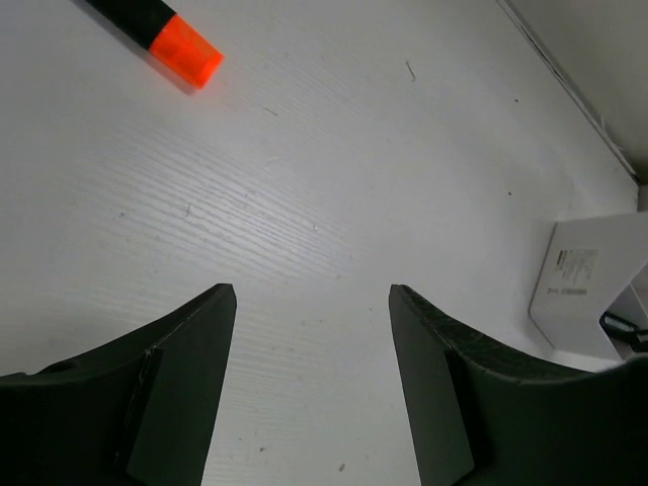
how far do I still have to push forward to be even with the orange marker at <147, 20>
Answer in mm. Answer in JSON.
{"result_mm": 137}
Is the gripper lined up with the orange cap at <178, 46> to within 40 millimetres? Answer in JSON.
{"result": false}
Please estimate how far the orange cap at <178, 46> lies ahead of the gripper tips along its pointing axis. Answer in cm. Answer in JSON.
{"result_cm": 13.6}
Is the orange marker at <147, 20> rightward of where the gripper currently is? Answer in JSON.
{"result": false}
